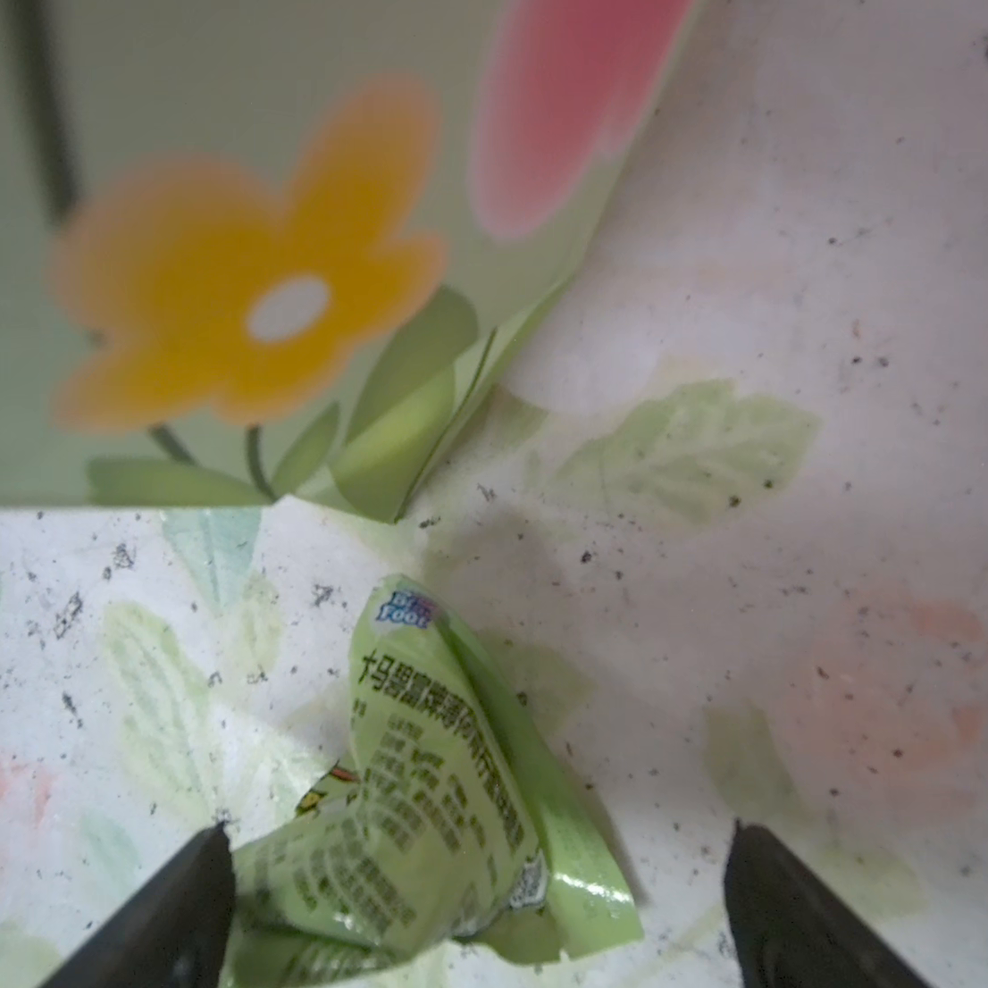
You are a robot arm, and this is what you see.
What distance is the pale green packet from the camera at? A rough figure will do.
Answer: About 0.10 meters
